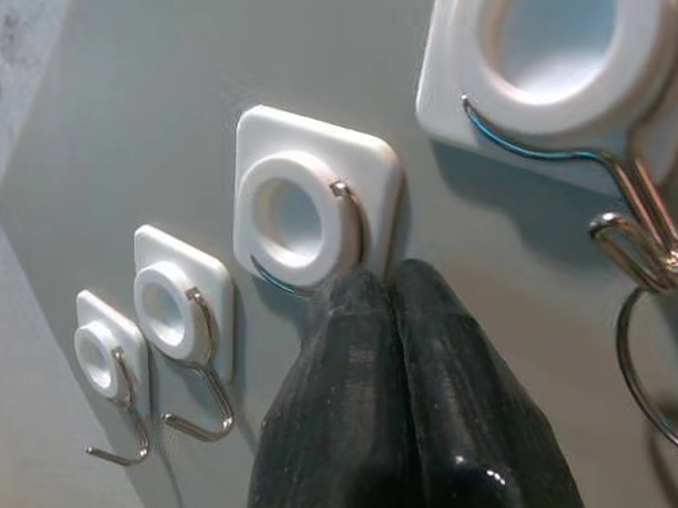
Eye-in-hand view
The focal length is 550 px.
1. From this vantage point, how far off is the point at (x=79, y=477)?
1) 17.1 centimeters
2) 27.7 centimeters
2
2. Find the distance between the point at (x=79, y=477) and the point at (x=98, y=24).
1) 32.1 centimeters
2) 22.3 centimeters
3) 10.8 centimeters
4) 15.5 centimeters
2
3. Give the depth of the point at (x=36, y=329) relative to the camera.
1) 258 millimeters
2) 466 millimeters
1
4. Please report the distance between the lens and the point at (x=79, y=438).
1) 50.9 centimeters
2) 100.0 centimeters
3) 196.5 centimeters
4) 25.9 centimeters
4
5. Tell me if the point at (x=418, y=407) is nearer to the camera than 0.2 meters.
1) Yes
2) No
1
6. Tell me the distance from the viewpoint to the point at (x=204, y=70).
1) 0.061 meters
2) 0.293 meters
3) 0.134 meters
3
